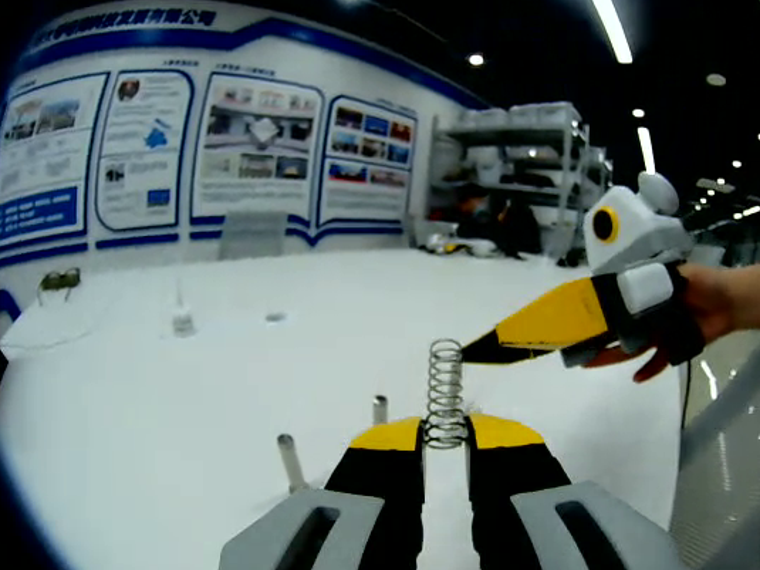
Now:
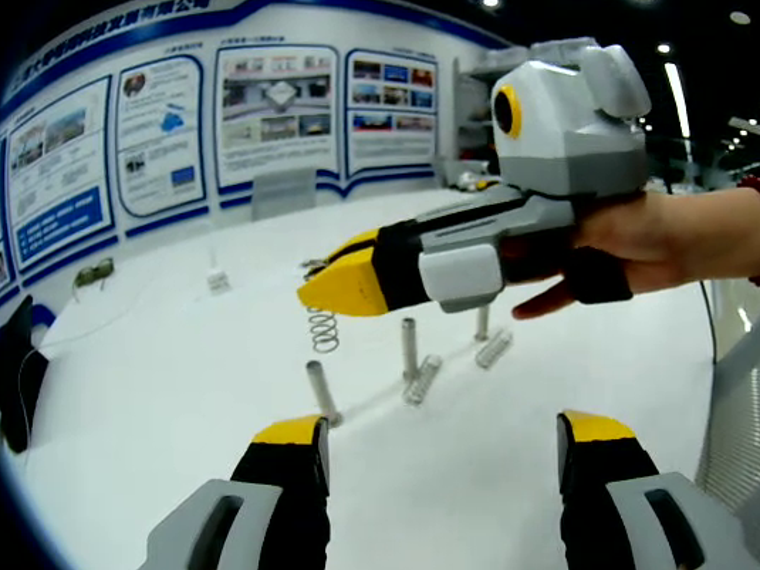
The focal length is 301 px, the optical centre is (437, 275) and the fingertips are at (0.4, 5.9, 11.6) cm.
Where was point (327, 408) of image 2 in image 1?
[297, 481]
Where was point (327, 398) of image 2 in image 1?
[297, 472]
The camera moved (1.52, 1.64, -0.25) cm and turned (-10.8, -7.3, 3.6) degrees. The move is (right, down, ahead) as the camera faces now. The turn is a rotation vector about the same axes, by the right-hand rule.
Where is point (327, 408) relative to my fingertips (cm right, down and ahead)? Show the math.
In image 1: (297, 481)
Lens distortion: too large to triangulate
Depth by eye: about 19.2 cm
Right of the camera: about -7.9 cm
Down from the camera: about 9.6 cm
Offset = (right, down, depth) - fingertips = (-7.9, 9.6, 19.2) - (0.4, 5.9, 11.6) = (-8.3, 3.7, 7.6) cm
Would the fingertips close on that exact spot? no
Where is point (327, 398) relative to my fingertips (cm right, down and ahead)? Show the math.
In image 1: (297, 472)
Lens distortion: too large to triangulate
Depth by eye: about 19.0 cm
Right of the camera: about -7.8 cm
Down from the camera: about 8.7 cm
Offset = (right, down, depth) - fingertips = (-7.8, 8.7, 19.0) - (0.4, 5.9, 11.6) = (-8.2, 2.8, 7.4) cm
Would the fingertips close on that exact spot? no
